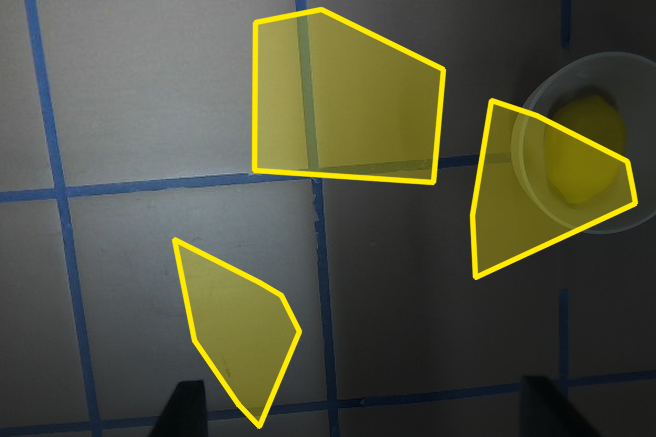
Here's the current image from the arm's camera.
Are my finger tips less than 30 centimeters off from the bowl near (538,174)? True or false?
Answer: false
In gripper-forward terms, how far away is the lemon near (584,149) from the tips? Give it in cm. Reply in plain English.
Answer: About 28.7 centimeters along the axis.
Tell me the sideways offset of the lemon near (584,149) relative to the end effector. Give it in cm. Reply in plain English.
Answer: It comes to 21.5 centimeters right.
